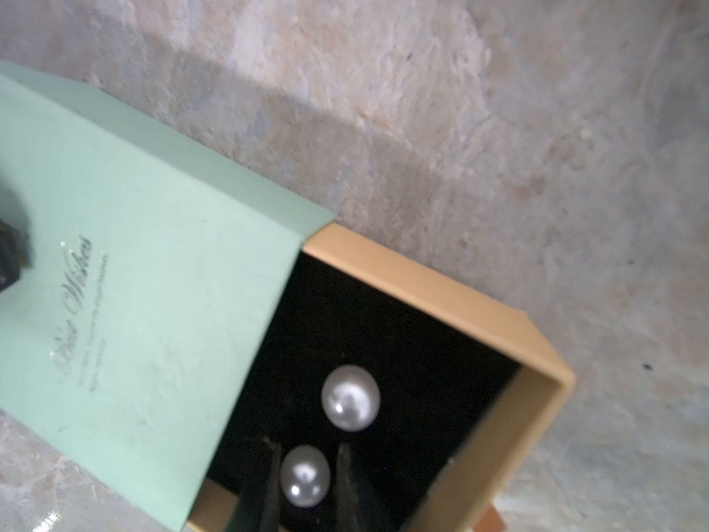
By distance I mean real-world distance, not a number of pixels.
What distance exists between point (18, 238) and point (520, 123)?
132 millimetres

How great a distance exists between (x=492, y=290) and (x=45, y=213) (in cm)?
11.9

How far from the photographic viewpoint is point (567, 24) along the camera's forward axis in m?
0.083

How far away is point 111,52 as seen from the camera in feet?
0.319

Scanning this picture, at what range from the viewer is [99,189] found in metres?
0.072

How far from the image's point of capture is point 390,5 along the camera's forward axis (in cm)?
8.6

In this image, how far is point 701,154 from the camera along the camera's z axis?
8.5 cm

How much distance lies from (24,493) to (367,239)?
8.63 inches

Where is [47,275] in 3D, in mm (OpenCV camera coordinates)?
(-82, 2, 79)

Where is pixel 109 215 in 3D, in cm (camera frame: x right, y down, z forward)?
(-5.9, -1.1, 7.3)

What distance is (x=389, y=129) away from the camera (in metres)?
0.092

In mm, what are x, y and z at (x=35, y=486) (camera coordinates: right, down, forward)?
(-163, 106, 148)

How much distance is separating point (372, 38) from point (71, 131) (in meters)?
0.076

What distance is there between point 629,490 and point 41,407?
6.86 inches

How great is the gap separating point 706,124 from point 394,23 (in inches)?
2.83

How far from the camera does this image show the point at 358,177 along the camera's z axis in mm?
95

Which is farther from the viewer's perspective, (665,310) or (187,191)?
(665,310)

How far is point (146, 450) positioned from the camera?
86mm

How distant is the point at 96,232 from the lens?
0.074 meters

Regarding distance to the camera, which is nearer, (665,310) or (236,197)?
(236,197)

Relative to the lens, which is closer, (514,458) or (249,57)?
(514,458)
